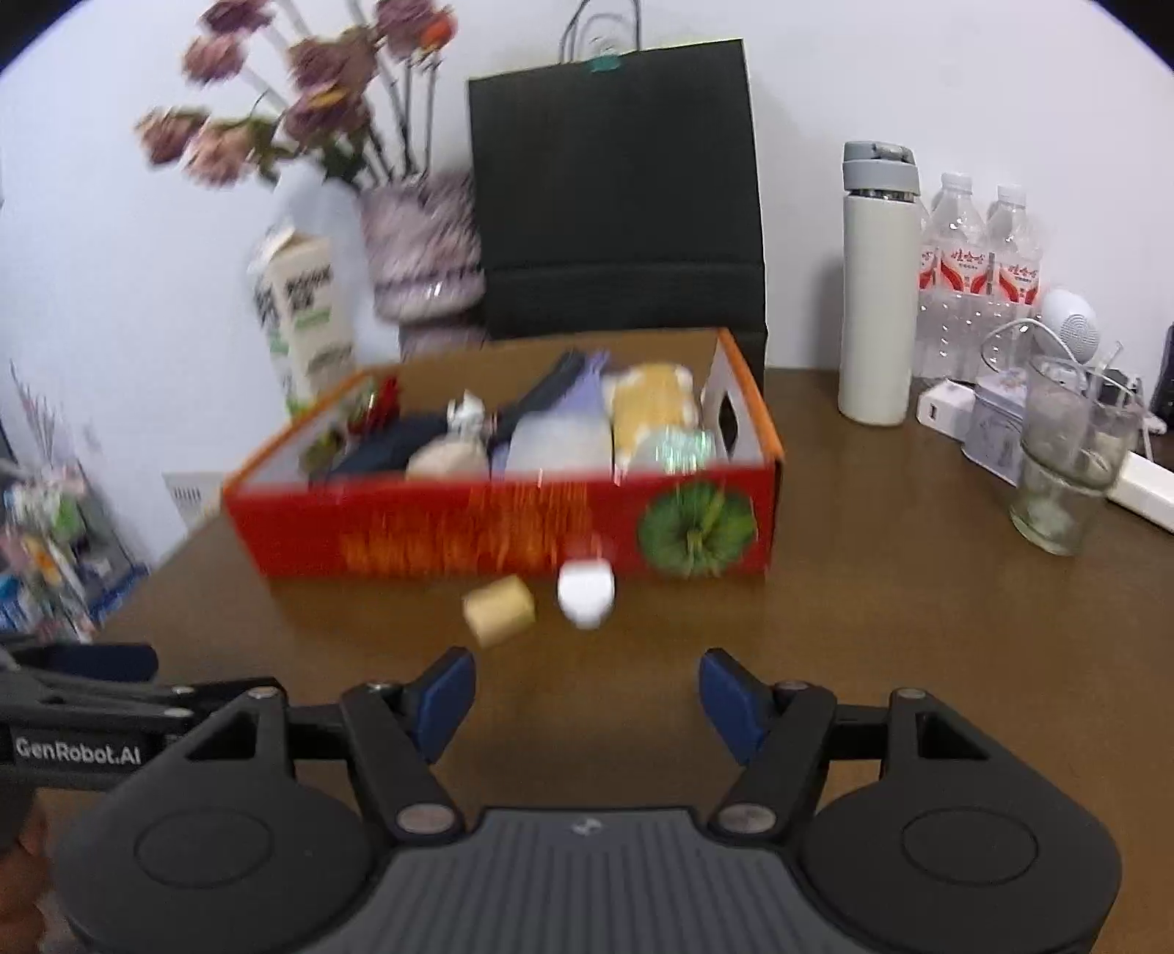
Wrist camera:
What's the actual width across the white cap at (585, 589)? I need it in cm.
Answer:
roughly 2.8 cm
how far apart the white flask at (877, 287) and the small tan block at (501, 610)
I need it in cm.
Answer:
roughly 35.5 cm
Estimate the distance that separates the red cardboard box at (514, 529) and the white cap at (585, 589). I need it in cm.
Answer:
roughly 4.6 cm
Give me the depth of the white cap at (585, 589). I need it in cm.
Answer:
roughly 26.8 cm
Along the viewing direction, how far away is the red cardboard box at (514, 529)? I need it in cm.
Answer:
roughly 27.0 cm
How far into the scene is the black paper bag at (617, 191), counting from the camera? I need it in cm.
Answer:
roughly 39.3 cm
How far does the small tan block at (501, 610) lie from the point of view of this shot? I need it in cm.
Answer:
roughly 26.5 cm
